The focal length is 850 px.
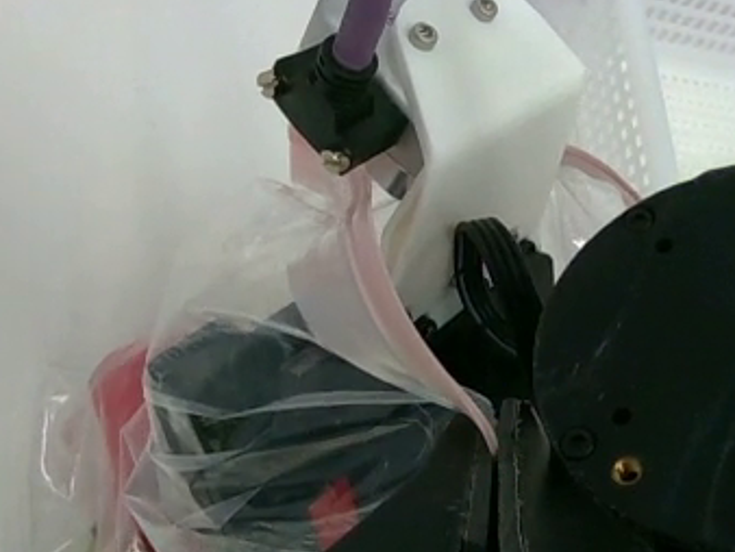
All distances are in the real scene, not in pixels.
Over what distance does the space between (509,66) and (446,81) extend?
0.015 meters

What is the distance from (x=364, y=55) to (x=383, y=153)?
0.77 inches

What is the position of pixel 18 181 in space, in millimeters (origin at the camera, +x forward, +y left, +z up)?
(373, 141, 38)

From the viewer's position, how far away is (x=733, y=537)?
9.9cm

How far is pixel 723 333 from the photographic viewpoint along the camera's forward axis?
109 mm

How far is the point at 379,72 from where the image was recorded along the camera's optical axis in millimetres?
165

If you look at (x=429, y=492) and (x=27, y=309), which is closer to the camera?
(x=429, y=492)

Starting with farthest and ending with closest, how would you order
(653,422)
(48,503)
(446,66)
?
(48,503) > (446,66) > (653,422)

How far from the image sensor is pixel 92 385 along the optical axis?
1.146ft

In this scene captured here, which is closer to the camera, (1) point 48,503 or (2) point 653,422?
(2) point 653,422

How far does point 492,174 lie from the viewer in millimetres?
173

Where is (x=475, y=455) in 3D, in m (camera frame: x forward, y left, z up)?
(0.112, -0.014, -0.024)

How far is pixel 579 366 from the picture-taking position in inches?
4.56

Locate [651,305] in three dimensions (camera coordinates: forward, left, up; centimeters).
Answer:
(11.5, -4.0, -0.4)

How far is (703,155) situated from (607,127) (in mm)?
128

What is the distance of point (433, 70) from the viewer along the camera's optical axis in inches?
6.54

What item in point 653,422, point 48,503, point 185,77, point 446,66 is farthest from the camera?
point 185,77

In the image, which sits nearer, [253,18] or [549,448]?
[549,448]

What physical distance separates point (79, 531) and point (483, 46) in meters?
0.257

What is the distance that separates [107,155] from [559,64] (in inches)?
10.34

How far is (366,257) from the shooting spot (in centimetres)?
16.1

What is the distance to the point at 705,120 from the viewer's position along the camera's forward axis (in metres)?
0.542

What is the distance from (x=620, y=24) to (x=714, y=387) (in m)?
0.333
